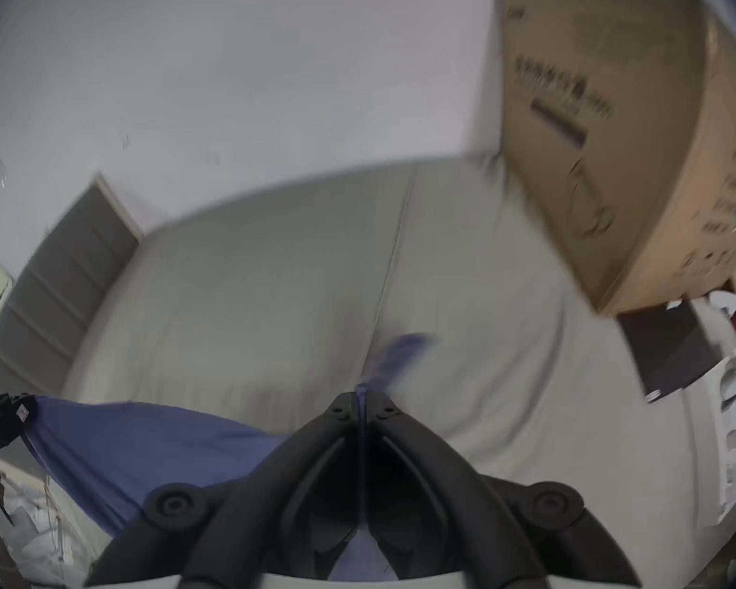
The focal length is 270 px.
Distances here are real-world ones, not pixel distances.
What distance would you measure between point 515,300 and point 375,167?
0.59 metres

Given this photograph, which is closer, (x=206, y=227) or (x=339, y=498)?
(x=339, y=498)

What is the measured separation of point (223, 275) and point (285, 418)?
41.0cm

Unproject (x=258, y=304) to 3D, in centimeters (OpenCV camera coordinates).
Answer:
(-22.5, 2.1, 51.9)

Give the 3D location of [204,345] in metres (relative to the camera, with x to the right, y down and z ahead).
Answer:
(-0.336, 0.109, 0.481)

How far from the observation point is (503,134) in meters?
0.63

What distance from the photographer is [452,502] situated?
0.05m

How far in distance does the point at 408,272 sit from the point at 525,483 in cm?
39.3

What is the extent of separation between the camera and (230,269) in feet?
2.01

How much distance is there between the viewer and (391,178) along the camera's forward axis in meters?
0.71

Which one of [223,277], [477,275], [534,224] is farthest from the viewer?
[223,277]

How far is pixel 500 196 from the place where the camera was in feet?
1.90

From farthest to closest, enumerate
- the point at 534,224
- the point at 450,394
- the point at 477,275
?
the point at 534,224
the point at 477,275
the point at 450,394

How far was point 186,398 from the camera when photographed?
0.41 metres

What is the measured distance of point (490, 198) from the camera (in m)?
0.58

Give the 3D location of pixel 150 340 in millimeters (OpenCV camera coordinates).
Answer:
(-552, 122, 527)

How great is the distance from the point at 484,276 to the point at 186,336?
0.63 meters

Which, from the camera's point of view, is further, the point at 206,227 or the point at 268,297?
the point at 206,227

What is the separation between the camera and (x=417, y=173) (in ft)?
2.31

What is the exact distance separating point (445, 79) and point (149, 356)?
41.20 inches

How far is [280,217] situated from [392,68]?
1.710 ft

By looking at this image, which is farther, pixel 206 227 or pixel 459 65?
pixel 206 227

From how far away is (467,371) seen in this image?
35.9cm
